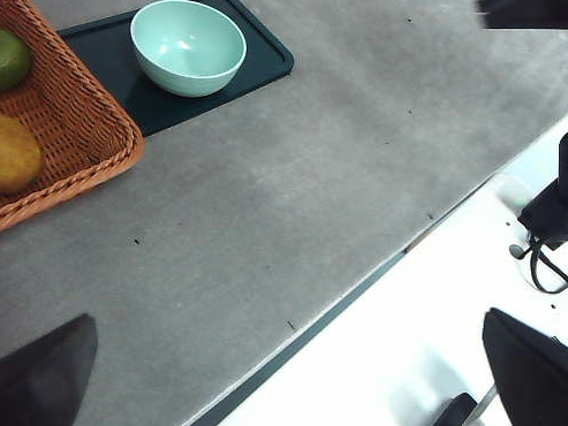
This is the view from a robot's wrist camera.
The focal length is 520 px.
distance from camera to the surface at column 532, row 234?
About 60.2 centimetres.

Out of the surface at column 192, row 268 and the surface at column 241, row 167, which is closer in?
The surface at column 192, row 268.

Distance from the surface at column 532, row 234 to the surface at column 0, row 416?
About 61.2 centimetres.

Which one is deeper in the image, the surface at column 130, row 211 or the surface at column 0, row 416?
The surface at column 130, row 211.

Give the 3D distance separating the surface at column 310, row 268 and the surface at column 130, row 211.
About 17.8 centimetres.

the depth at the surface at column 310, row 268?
About 50.7 centimetres.

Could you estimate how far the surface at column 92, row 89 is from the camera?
About 46.7 centimetres.

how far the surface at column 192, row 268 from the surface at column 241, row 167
About 13.1 centimetres.

